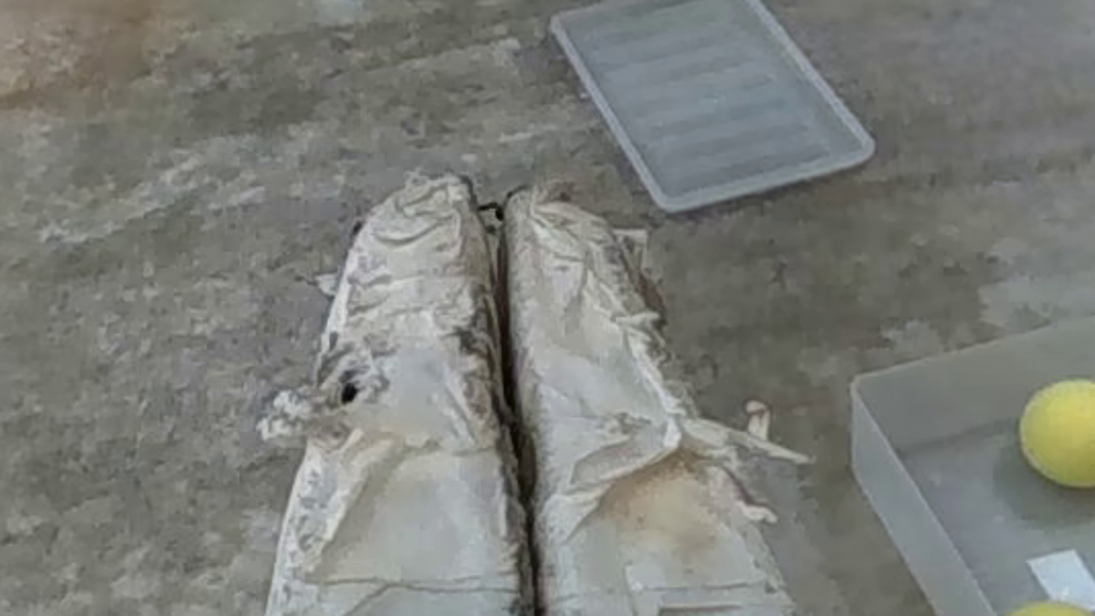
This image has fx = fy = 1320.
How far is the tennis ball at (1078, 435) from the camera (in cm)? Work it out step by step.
Actual span ≈ 6.6 cm
Endpoints: (1078, 379), (1078, 488)
Span in the image = 488 − 379 = 109 px
Depth = focal length × actual span ÷ span in the image = 1320 × 6.6 ÷ 109 = 79.9 cm
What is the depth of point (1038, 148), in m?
1.029
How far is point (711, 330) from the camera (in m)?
0.939
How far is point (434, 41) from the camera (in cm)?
121.0
